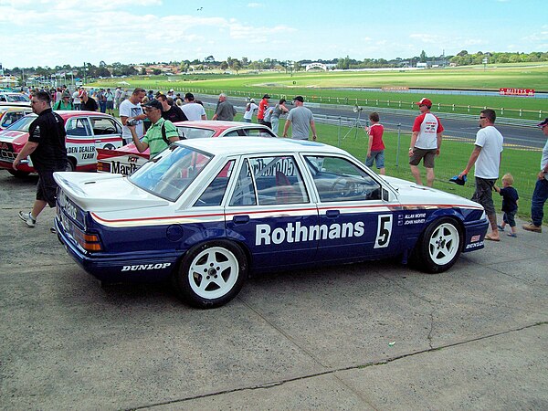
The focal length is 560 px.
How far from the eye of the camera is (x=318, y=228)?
5594 mm

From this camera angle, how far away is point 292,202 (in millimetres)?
5566

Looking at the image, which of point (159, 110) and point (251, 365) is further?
point (159, 110)

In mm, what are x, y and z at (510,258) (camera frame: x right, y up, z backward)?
(3071, -683, -7301)

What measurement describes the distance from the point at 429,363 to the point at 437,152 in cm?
668

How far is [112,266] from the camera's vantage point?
4738 millimetres

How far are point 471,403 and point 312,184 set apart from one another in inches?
103

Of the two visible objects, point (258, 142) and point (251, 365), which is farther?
point (258, 142)

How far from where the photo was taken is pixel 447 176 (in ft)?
43.9

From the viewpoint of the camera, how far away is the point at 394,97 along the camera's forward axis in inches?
2805

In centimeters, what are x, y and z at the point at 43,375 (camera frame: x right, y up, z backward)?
(-159, -118, -388)

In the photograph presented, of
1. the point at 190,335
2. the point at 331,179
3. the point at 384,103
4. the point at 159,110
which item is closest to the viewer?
the point at 190,335

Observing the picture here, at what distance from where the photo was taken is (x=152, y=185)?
5547mm

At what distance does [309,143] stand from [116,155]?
13.4ft

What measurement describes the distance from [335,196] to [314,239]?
0.54 metres

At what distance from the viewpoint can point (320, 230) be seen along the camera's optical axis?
18.4ft

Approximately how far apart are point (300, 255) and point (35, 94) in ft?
13.9

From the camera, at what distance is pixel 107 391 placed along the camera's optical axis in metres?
3.73

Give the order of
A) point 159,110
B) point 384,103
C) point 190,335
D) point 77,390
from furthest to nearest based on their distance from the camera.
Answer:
point 384,103
point 159,110
point 190,335
point 77,390

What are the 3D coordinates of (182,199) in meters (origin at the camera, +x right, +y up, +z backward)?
(-0.83, 0.05, -5.06)

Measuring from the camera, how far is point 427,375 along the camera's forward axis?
164 inches

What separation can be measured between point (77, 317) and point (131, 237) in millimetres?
843

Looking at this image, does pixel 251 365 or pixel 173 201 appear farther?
pixel 173 201
